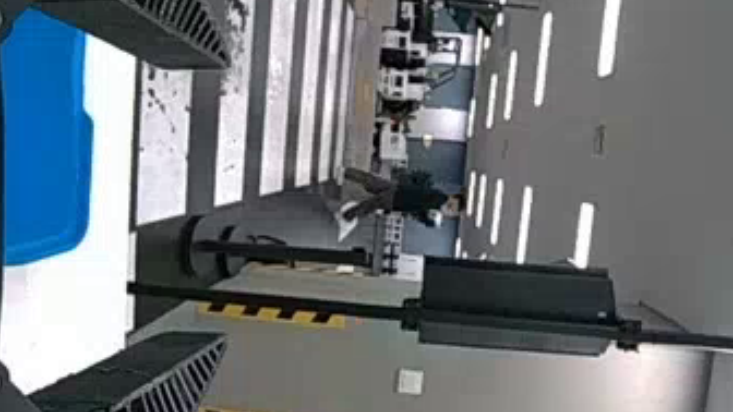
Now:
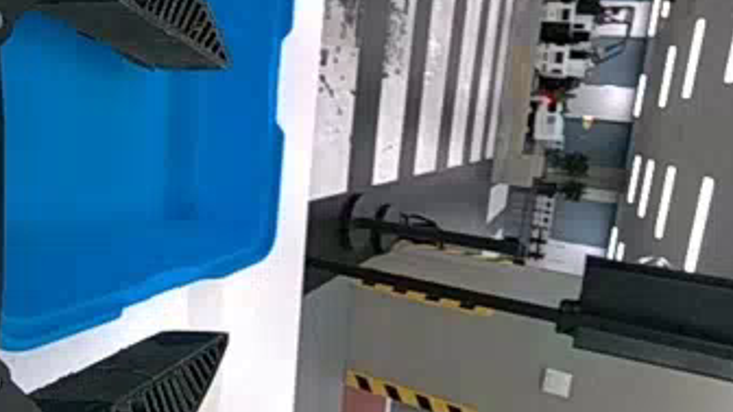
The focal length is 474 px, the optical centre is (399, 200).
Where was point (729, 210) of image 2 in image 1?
[545, 213]
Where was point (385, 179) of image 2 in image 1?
[228, 200]
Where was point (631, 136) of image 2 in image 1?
[466, 154]
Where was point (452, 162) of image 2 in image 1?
[300, 181]
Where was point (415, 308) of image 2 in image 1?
[268, 328]
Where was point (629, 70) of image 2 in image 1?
[461, 95]
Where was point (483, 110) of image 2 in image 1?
[328, 129]
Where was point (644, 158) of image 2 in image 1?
[478, 173]
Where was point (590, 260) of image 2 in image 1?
[427, 259]
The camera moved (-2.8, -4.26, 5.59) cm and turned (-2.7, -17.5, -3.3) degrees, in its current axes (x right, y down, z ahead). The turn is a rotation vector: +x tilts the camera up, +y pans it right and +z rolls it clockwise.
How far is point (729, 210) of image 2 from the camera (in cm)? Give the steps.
In image 1: (545, 213)
Lens distortion: small
Without the rotation = (545, 213) rotated by (2.7, 17.5, 3.3) degrees = (725, 205)
Shift in y = 205 - 210 = -5 px, too small to triangulate
Depth by eye ≈ 488.0 cm
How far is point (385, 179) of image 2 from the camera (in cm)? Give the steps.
In image 1: (228, 200)
Lens distortion: small
Without the rotation = (228, 200) rotated by (2.7, 17.5, 3.3) degrees = (380, 173)
Shift in y = 173 - 179 = -6 px, too small to triangulate
Depth by eye ≈ 294.3 cm
